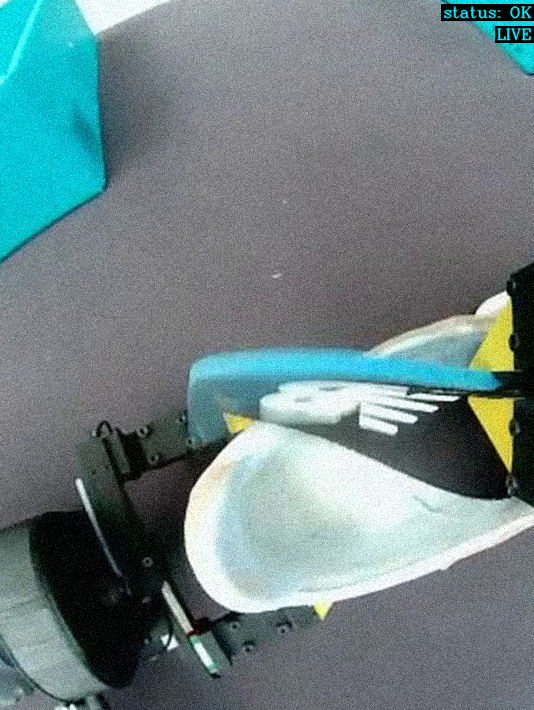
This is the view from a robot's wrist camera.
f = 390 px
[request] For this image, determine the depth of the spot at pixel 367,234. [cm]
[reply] Somewhere near 23.6 centimeters.
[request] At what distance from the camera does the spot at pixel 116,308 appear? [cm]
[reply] Close to 25.5 centimeters.
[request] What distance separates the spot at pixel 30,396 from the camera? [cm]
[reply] 25.7 centimeters, roughly.
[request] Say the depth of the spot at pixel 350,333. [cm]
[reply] Around 22.6 centimeters.
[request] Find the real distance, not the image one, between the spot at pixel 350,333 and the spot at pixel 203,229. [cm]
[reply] Estimated: 12.3 centimeters.
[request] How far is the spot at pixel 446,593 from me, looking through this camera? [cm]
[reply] 18.7 centimeters or so.
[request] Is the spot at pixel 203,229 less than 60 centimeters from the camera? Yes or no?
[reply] yes
